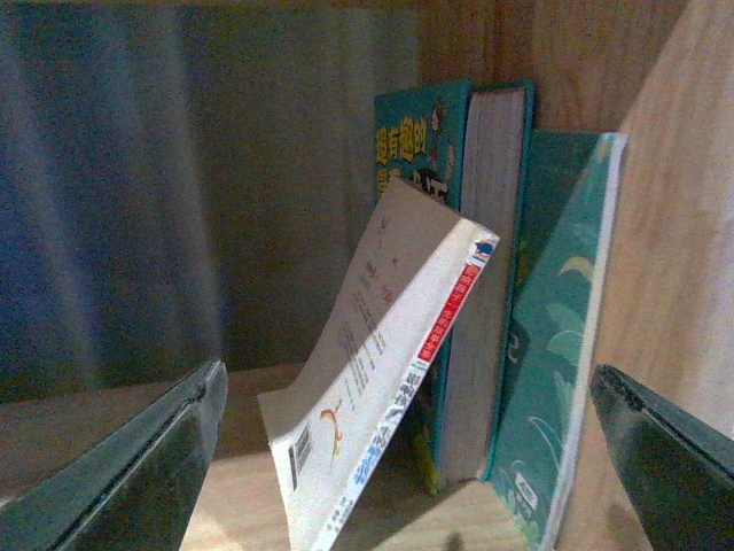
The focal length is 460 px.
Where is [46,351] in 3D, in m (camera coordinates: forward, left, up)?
(0.482, 0.341, -0.075)

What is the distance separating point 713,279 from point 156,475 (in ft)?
0.562

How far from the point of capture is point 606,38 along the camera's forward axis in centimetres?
18.2

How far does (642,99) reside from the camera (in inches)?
6.62

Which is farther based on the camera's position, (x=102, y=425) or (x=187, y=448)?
(x=102, y=425)

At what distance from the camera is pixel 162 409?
8.2cm

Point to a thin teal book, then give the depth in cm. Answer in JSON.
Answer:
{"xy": [562, 333], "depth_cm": 22.1}

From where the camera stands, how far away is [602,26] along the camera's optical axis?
18.3 cm

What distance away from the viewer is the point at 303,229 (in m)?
0.515

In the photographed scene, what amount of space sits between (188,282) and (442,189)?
13.53 inches

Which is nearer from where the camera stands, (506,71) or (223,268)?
(506,71)

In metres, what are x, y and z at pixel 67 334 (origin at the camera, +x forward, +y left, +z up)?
(0.482, 0.319, -0.056)

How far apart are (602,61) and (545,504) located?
21.9 cm

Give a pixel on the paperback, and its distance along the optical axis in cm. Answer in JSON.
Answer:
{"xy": [377, 390], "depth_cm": 22.6}

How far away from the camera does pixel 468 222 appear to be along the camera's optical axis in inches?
7.76

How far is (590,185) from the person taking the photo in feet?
0.631

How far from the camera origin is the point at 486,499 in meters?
0.297

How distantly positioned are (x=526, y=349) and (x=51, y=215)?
1.474ft

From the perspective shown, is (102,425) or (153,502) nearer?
(153,502)
